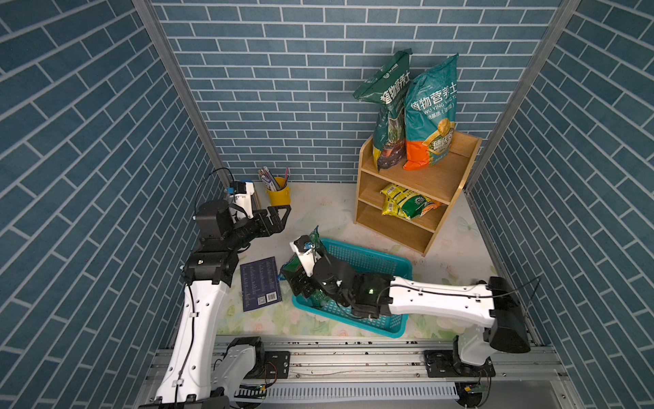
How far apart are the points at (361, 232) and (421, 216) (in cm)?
28.6
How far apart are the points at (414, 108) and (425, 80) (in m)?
0.078
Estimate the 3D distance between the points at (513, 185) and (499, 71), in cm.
41.3
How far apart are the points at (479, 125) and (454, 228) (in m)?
0.436
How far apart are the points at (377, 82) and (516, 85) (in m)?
0.588
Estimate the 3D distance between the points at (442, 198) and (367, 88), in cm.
38.6
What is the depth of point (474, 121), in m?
1.005
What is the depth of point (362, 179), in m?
0.882
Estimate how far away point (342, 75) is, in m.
0.864
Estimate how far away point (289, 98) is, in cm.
93.0
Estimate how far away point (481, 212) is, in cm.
118.0
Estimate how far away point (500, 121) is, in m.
0.985
